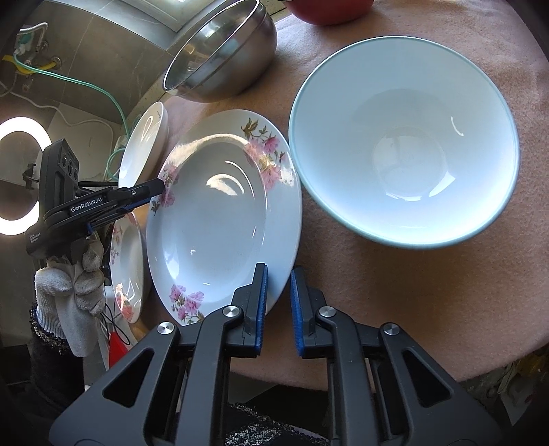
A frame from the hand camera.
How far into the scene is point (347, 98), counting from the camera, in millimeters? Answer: Approx. 111 millimeters.
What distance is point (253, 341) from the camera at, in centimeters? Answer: Approx. 6.7 centimeters.
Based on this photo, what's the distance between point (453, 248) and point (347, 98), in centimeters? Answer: Approx. 11.3 centimeters.
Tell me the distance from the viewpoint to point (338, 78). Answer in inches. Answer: Approx. 4.2 inches.
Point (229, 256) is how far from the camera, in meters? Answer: Approx. 0.160 meters.
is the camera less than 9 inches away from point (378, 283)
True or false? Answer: True.
